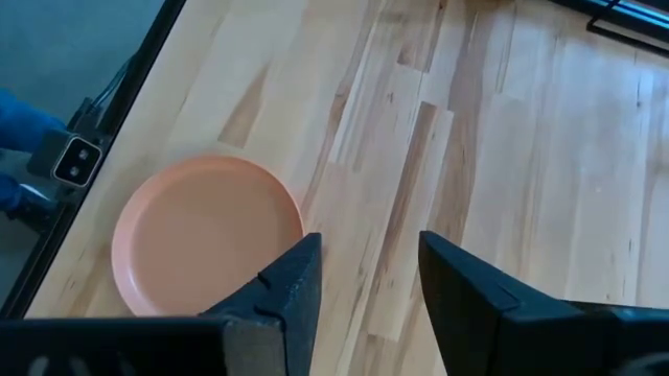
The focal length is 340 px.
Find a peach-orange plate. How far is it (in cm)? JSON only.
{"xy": [210, 224], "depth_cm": 36.0}
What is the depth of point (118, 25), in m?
0.408
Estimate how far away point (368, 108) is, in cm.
41.4
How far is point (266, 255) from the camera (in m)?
0.360
